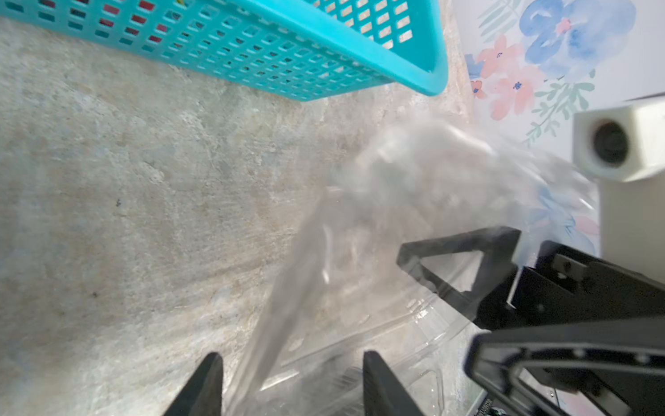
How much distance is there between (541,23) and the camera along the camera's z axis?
55.9 centimetres

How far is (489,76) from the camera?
2.027 feet

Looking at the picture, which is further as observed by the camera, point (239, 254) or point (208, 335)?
point (239, 254)

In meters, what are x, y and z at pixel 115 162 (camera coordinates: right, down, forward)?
(-0.115, -0.022, 0.144)

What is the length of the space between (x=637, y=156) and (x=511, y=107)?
0.551 meters

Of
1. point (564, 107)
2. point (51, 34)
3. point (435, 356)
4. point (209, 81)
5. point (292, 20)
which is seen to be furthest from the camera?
point (564, 107)

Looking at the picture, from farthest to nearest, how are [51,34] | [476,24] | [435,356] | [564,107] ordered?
[476,24]
[564,107]
[435,356]
[51,34]

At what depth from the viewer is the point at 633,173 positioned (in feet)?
0.411

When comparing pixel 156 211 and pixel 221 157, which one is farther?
pixel 221 157

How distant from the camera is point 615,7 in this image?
0.503 metres

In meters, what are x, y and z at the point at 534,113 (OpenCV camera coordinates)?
(0.356, -0.160, 0.582)

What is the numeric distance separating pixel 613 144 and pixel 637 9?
55.0cm

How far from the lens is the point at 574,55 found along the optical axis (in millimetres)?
539

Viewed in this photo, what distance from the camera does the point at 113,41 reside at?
137 millimetres

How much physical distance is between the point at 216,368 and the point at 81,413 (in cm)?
9.8

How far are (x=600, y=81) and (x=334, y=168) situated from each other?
20.24 inches

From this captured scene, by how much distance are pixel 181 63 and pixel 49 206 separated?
100 mm

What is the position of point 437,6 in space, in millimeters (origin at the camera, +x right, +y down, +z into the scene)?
(71, -130, 212)

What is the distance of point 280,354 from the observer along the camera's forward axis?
20.3cm

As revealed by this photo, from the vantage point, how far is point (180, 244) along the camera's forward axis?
163 mm

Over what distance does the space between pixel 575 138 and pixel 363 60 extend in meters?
0.100

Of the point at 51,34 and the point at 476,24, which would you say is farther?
the point at 476,24

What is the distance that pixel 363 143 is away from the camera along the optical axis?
0.308 m
